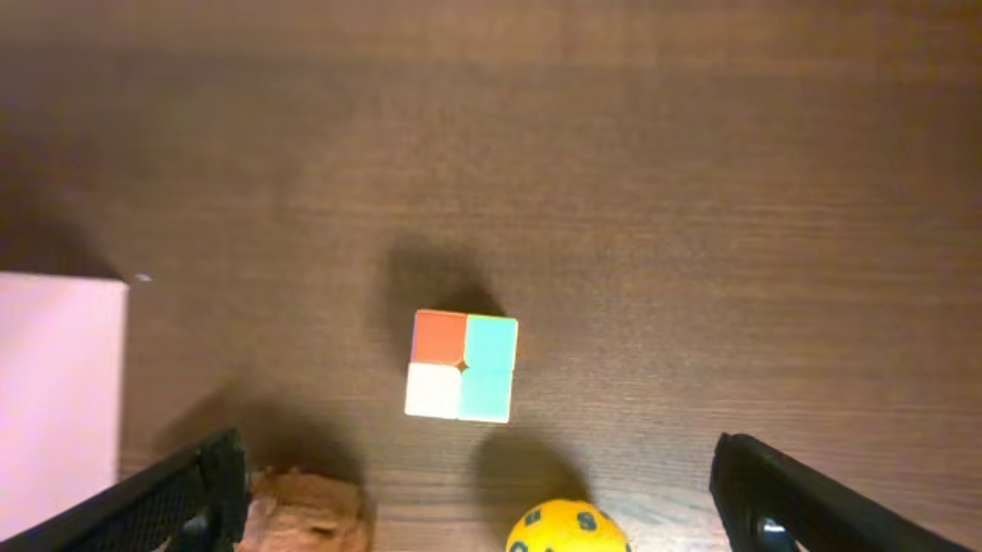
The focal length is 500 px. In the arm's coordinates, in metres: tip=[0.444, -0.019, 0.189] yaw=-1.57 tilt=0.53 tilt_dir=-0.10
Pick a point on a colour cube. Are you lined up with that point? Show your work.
Colour cube: pixel (462, 362)
Where the gripper would land: (468, 376)
Error right in the picture: about -0.003 m
Error up in the picture: about 0.006 m
Picture right, in the arm's axes = (cos(yaw), sin(yaw)) = (cos(-1.57), sin(-1.57)) = (0.001, -1.000)
Picture up, in the arm's axes = (-sin(yaw), cos(yaw)) = (1.000, 0.001)
Move = error right * picture right + error up * picture up = -0.003 * (0.001, -1.000) + 0.006 * (1.000, 0.001) = (0.006, 0.003) m
Target = tip + move = (0.444, -0.019) + (0.006, 0.003) = (0.450, -0.016) m
Length of the move = sqrt(0.006^2 + 0.003^2) = 0.007 m
Lined up (within 0.02 m)? 0.007 < 0.02, so yes
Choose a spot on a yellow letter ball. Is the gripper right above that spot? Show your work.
Yellow letter ball: pixel (563, 526)
Where the gripper would land: (468, 376)
Error right in the picture: about 0.047 m
Error up in the picture: about -0.072 m
Picture right, in the arm's axes = (cos(yaw), sin(yaw)) = (cos(-1.57), sin(-1.57)) = (0.001, -1.000)
Picture up, in the arm's axes = (-sin(yaw), cos(yaw)) = (1.000, 0.001)
Move = error right * picture right + error up * picture up = 0.047 * (0.001, -1.000) + (-0.072) * (1.000, 0.001) = (-0.072, -0.047) m
Target = tip + move = (0.444, -0.019) + (-0.072, -0.047) = (0.372, -0.066) m
Length of the move = sqrt((-0.072)^2 + (-0.047)^2) = 0.086 m
Lined up (within 0.02 m)? 0.086 >= 0.02, so no
